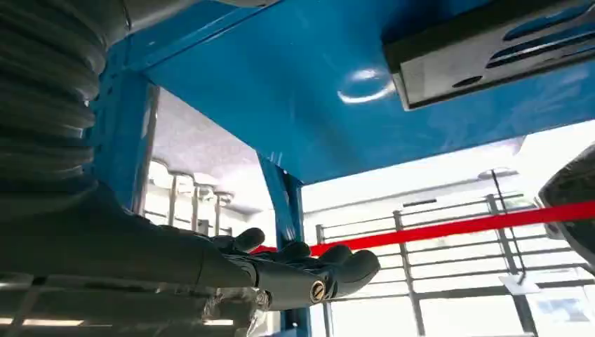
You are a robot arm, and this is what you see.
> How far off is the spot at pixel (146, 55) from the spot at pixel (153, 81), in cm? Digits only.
3
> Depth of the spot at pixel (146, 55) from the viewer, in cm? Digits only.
26
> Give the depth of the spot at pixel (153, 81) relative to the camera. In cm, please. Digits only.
29
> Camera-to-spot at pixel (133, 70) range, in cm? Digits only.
28
